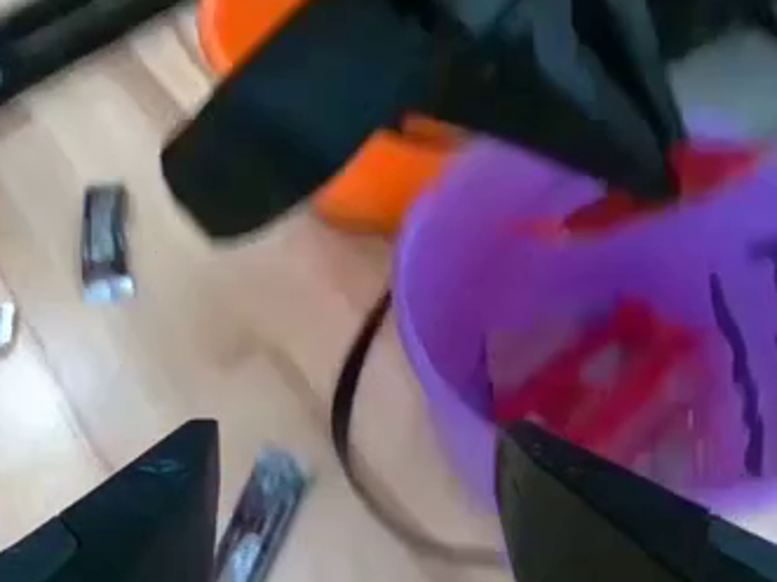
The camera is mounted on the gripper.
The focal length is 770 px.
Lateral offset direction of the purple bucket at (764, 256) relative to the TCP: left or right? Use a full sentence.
With respect to the fingers, the purple bucket at (764, 256) is located on the right.
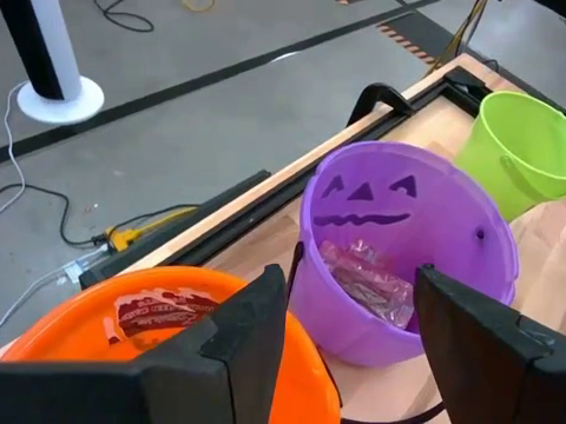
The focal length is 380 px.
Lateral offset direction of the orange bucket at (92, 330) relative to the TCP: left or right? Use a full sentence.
With respect to the fingers, the orange bucket at (92, 330) is located on the left.
